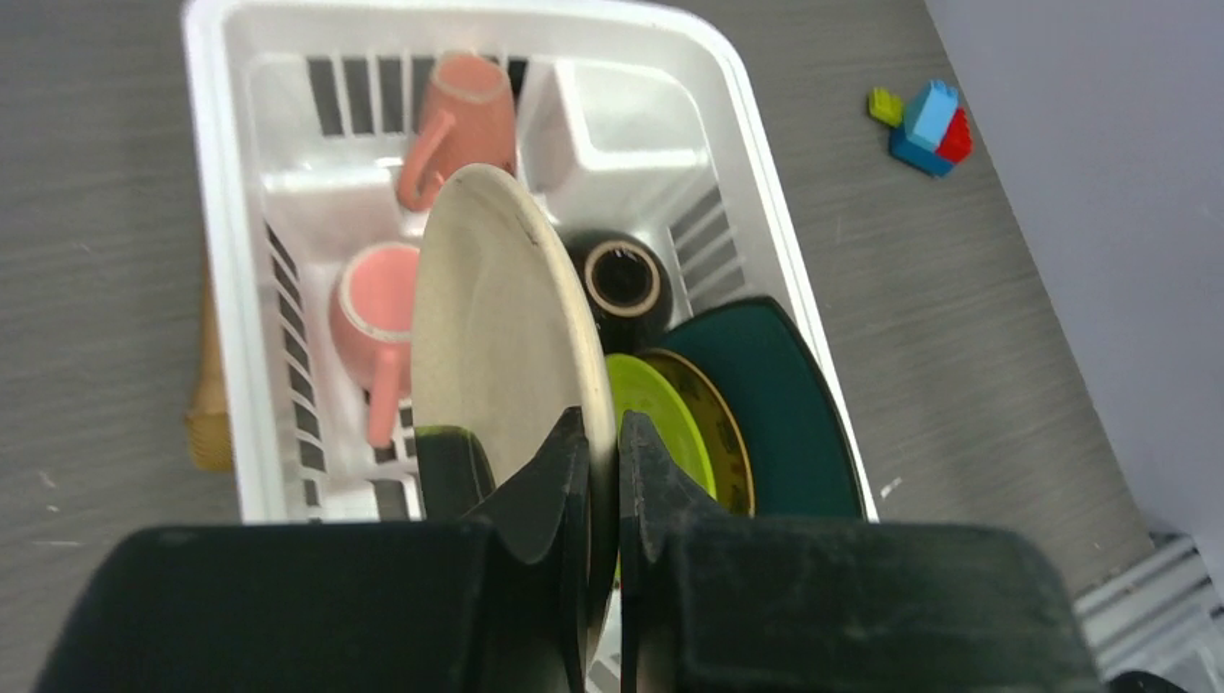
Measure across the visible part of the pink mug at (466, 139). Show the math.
Real size ≈ 6.2 cm
Edge pixels: (422, 126), (514, 154)
Size in pixels = √((514 - 422)² + (154 - 126)²) = 96 px
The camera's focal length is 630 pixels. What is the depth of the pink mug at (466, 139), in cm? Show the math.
Distance = focal length · real size / size in pixels = 630 · 6.2 / 96 = 40.7 cm
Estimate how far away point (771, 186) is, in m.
0.39
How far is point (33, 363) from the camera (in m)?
0.37
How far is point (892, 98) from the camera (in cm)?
63.4
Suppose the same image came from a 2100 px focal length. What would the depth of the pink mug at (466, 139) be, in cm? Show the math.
Distance = focal length · real size / size in pixels = 2100 · 6.2 / 96 = 135.6 cm
